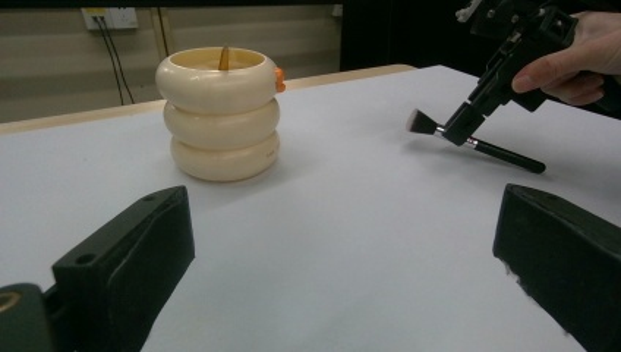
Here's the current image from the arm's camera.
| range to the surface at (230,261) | 9 in |
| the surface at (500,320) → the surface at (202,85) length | 10 in |
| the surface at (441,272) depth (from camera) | 9 in |
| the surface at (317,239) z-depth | 9 in |
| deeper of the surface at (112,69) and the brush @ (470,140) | the surface at (112,69) |
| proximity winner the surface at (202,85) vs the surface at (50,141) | the surface at (202,85) |
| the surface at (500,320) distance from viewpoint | 8 in |
